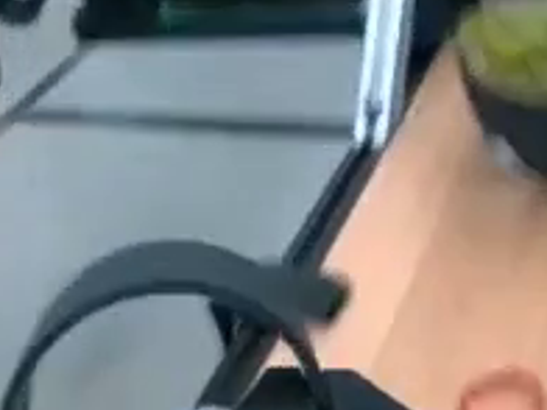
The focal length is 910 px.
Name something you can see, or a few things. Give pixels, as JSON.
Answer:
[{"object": "dark rubber band", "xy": [140, 269]}]

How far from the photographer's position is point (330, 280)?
391mm

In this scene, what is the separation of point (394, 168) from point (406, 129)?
0.033m

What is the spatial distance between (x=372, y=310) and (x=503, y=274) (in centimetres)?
5.6

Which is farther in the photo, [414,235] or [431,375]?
[414,235]

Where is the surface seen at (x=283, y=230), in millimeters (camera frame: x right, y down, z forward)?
(15, 50, 1731)

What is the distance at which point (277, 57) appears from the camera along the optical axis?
2.299m

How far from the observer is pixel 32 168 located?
2145 mm

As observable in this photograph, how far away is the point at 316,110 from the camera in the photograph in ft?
6.738

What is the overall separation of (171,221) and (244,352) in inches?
57.81

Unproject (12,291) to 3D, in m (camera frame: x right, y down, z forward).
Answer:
(-0.523, 0.174, 1.773)

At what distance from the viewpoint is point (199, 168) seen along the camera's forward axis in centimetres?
197.4

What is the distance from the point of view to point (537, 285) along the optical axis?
1.214 ft

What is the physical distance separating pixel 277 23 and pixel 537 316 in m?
0.307

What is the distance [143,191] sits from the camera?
6.406 ft

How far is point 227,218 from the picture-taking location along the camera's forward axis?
1799 mm
